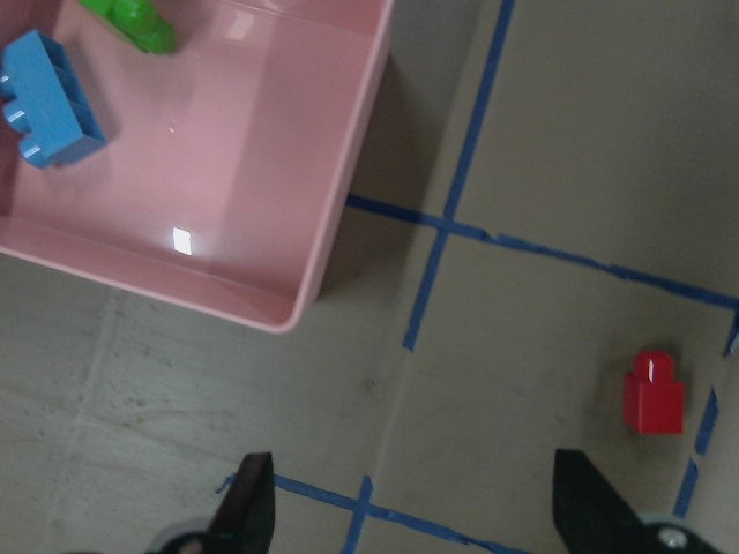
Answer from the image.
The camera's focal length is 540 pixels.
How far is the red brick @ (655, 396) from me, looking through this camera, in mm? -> 384 mm
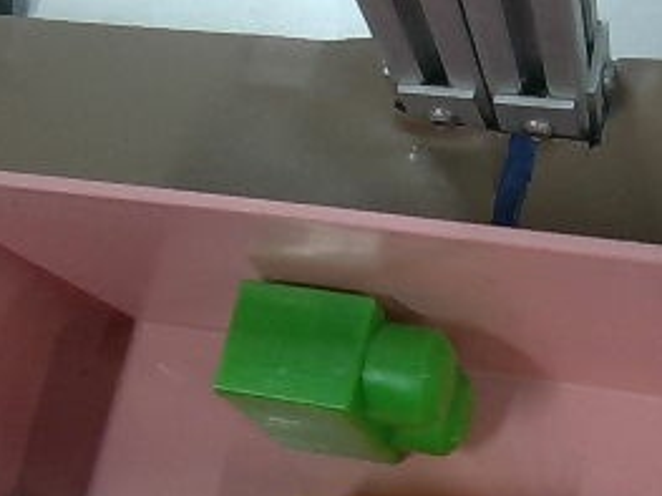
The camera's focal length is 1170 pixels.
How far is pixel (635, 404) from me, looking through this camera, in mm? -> 338 mm
